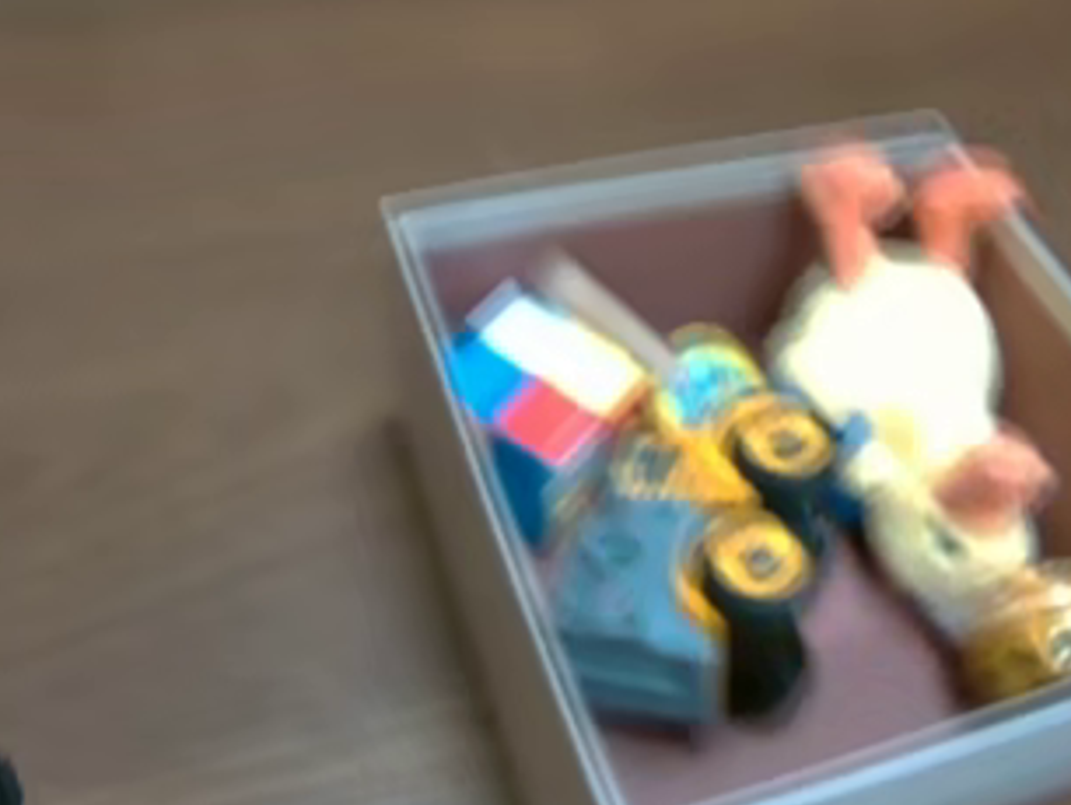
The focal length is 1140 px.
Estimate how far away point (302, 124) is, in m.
0.492
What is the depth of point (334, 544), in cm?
36.5
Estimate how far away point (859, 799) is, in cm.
24.9
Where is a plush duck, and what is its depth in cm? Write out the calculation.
Location: (883, 337)
Opposite edges: (883, 158), (933, 617)
Size in the image = sqrt((933 - 883)**2 + (617 - 158)**2) = 462 px
True size ~ 14.4 cm
Depth = focal length * true size / size in the image = 1140 * 14.4 / 462 = 35.5 cm
